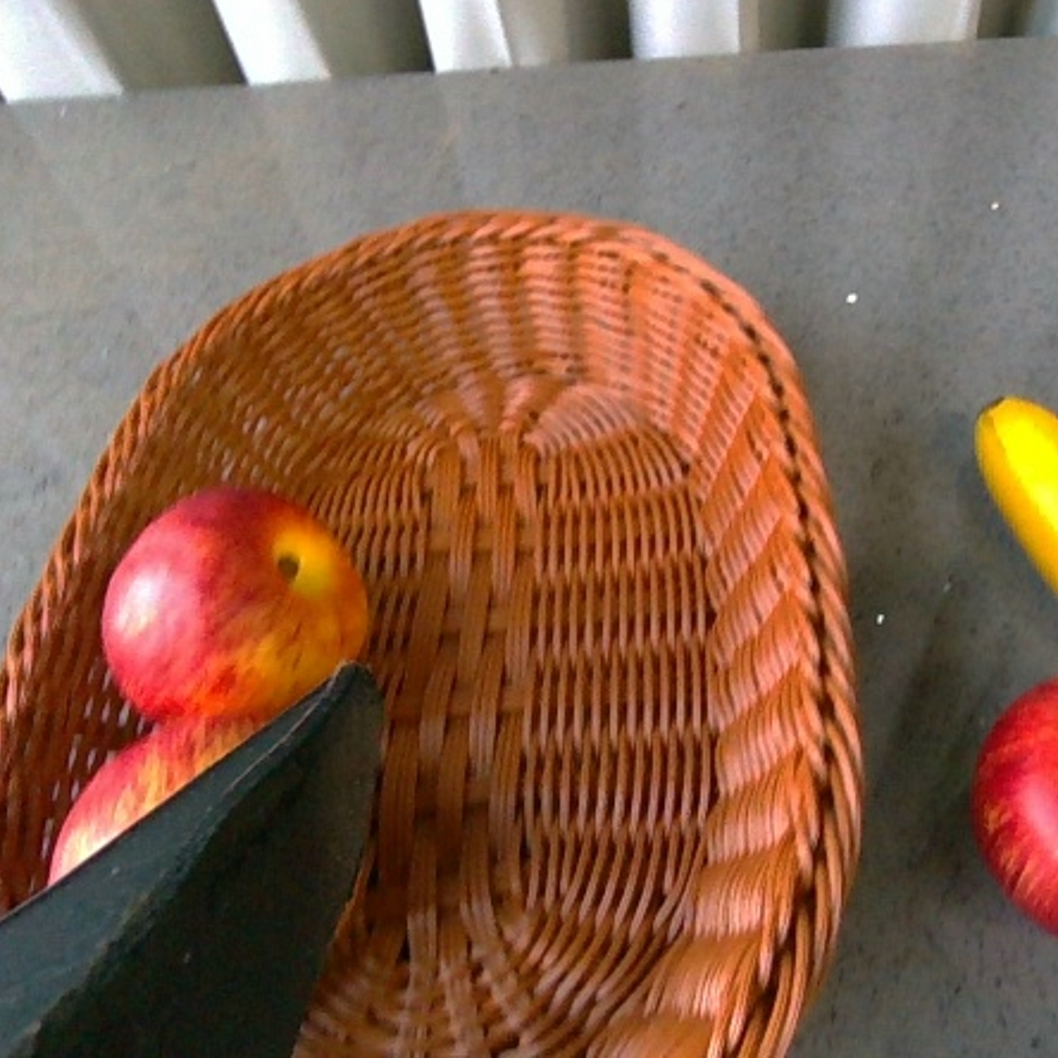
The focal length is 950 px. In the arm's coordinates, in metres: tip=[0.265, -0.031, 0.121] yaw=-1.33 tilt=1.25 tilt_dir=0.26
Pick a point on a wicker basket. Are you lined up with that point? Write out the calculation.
Wicker basket: pixel (542, 420)
Where the gripper would land, going straight down: (716, 1015)
Error right in the picture ≈ -0.064 m
Error up in the picture ≈ 0.226 m
Picture right, in the arm's axes = (cos(yaw), sin(yaw)) = (cos(-1.33), sin(-1.33)) = (0.238, -0.971)
Picture up, in the arm's axes = (-sin(yaw), cos(yaw)) = (0.971, 0.238)
Move = error right × picture right + error up × picture up = -0.064 × (0.238, -0.971) + 0.226 × (0.971, 0.238) = (0.204, 0.116) m
Target = tip + move = (0.265, -0.031) + (0.204, 0.116) = (0.469, 0.085) m
Distance to move = √(0.204² + 0.116²) = 0.235 m
Lined up (within 0.02 m)? 0.235 ≥ 0.02, so no
